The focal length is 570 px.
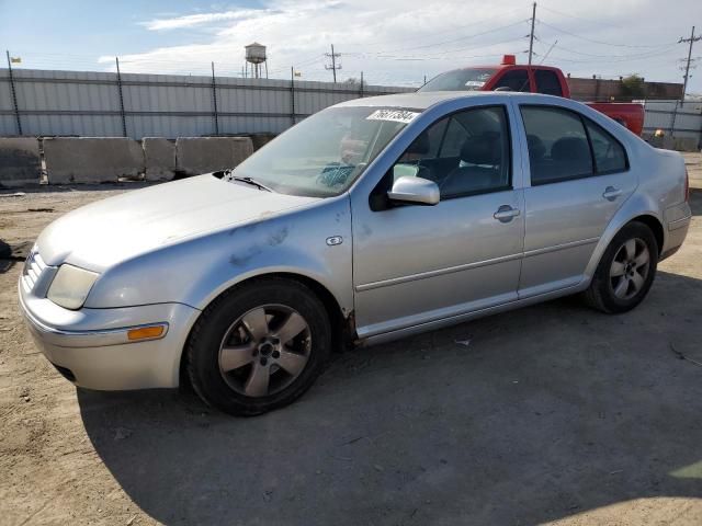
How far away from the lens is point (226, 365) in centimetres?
286

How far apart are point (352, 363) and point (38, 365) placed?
1.98m

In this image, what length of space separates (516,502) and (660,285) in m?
3.64

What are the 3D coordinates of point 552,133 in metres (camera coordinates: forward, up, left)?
(3.95, 0.90, -1.40)

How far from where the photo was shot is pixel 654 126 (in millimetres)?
32188

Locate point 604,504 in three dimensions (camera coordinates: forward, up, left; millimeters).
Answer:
(2402, -1025, -1076)

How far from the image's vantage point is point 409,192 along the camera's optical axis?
3.02 m

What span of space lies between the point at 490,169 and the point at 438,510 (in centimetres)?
212

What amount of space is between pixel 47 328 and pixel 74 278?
0.25 meters

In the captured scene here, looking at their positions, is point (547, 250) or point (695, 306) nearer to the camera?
point (547, 250)

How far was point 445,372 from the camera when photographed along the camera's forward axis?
355cm

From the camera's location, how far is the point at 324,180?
3303 mm

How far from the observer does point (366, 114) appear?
147 inches

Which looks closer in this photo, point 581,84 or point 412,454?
point 412,454

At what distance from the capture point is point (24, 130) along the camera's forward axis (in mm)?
20062

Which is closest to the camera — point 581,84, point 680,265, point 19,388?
point 19,388

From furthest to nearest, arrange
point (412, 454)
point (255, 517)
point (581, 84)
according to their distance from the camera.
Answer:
point (581, 84)
point (412, 454)
point (255, 517)

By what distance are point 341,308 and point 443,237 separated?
2.44 ft

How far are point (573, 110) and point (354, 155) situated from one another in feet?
5.90

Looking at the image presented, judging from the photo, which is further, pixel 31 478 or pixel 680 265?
pixel 680 265

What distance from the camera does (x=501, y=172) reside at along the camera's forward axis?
11.9 ft

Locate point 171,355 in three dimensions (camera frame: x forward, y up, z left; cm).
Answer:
(271, -44, 86)

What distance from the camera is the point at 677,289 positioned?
5094 mm
